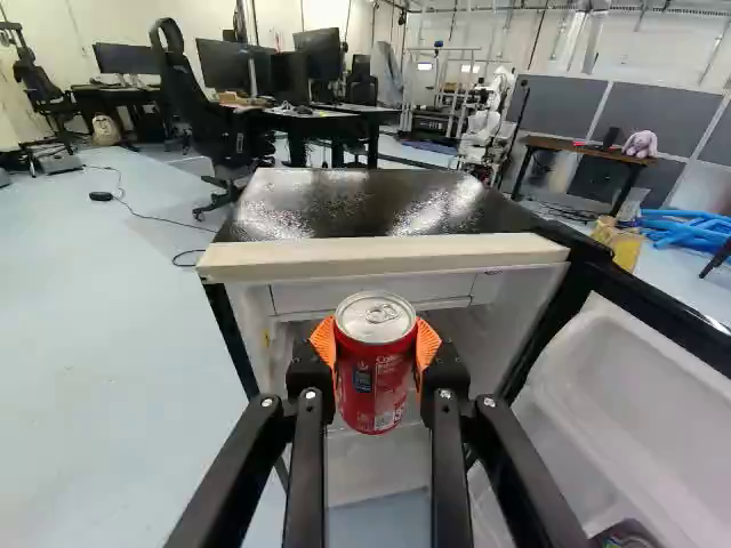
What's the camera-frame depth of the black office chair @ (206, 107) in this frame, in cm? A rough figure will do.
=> 169 cm.
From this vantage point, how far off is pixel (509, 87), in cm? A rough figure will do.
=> 255 cm.
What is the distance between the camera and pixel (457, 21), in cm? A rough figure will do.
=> 569 cm.
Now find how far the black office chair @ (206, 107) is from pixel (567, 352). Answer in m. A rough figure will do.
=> 2.23 m.
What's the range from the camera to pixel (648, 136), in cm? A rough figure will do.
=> 211 cm.
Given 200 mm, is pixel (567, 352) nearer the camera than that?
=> No.
